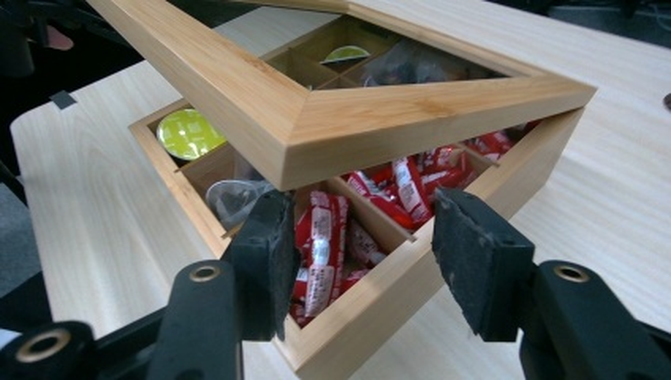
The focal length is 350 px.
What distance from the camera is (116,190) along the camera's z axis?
32.8 cm

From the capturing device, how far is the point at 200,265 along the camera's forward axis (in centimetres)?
6.7

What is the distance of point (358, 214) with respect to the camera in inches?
7.98

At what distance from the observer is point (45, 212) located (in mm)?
322

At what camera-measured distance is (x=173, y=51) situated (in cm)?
11.0

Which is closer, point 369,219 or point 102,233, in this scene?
point 369,219

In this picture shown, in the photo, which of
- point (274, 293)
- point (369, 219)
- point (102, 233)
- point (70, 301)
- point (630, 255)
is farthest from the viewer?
point (102, 233)

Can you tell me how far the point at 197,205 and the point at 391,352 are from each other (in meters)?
0.15

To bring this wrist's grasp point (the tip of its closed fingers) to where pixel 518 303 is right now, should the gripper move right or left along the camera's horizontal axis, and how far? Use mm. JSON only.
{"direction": "right", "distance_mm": 29}

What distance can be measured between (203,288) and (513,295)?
0.199 feet

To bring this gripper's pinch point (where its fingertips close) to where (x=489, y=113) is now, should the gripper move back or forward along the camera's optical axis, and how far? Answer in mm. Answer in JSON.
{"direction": "forward", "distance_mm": 24}

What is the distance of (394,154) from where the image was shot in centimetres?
9.8

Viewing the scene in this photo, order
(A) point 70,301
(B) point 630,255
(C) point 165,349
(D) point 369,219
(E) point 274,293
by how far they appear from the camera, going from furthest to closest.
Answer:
(A) point 70,301
(B) point 630,255
(D) point 369,219
(E) point 274,293
(C) point 165,349

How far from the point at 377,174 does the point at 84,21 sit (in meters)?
0.20

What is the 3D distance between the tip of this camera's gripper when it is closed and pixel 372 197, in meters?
0.09

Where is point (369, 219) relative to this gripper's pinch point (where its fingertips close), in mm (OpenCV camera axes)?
(11, 10, 83)

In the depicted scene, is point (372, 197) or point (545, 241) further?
point (545, 241)

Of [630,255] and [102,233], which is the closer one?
[630,255]

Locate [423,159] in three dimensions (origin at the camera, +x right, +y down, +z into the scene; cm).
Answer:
(5.7, -2.0, 22.1)

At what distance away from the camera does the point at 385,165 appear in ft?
0.80

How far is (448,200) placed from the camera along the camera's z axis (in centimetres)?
8.8

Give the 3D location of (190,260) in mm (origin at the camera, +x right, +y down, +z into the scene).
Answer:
(-112, 55, 266)

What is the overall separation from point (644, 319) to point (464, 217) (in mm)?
207

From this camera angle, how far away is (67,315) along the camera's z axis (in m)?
0.25

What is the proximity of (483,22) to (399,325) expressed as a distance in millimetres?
412

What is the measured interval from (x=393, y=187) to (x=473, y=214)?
0.12 meters

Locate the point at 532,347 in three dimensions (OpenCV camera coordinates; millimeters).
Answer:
(38, 30, 65)
